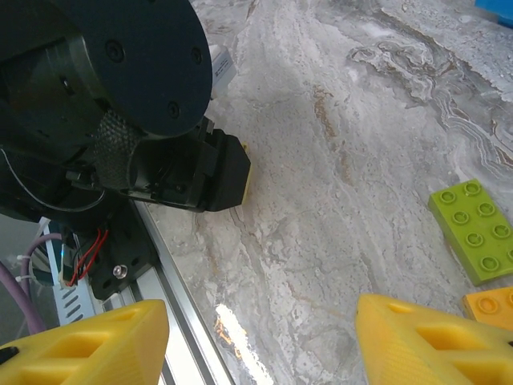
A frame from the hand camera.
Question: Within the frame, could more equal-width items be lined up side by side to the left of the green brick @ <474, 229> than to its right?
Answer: yes

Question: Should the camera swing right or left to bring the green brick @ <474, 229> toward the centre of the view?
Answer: right

